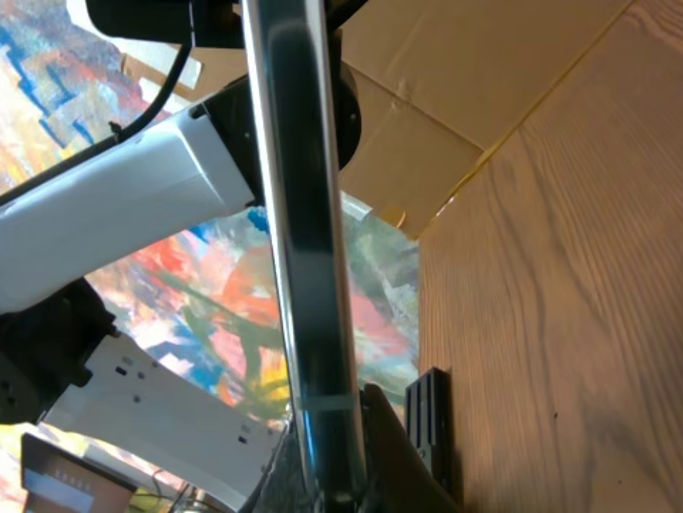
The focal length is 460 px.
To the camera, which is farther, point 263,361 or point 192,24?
point 263,361

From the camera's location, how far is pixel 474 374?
0.525 m

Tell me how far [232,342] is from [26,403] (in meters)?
0.950

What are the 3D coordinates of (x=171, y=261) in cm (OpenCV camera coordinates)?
(-39.4, 1.1, 105.9)

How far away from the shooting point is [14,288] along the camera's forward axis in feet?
0.857

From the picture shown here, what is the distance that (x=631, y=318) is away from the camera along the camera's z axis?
37.7cm

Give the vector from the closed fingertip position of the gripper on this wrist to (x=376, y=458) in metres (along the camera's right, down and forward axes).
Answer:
(0.008, -0.006, -0.029)

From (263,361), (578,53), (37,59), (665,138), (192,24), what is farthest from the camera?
(263,361)

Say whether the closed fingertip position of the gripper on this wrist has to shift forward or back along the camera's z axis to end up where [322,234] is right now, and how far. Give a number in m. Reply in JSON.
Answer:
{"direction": "back", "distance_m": 0.040}

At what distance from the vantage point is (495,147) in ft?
2.521

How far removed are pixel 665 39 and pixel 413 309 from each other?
667 mm

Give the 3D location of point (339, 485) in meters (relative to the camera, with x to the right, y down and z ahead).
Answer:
(0.000, 0.030, 0.061)

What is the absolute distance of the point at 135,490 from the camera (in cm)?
156.1

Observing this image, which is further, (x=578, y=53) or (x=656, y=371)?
(x=578, y=53)

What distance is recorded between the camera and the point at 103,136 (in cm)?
85.8

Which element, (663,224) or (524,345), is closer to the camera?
(663,224)

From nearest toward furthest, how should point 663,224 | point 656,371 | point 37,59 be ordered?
point 656,371 → point 663,224 → point 37,59

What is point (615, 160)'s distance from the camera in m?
0.491

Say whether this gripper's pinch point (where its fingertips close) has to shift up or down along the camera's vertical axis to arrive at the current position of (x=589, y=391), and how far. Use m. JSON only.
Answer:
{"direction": "down", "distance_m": 0.074}

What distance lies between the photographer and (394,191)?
0.848m

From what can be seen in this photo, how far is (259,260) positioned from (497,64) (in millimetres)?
603

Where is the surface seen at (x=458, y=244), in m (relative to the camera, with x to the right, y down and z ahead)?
(0.182, -0.019, 0.723)

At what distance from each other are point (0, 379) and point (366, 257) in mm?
748

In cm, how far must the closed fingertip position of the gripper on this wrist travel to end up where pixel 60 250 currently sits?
22.1

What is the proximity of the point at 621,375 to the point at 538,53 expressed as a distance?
50.3 cm

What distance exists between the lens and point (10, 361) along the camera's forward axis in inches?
10.58

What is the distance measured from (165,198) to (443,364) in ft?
1.490
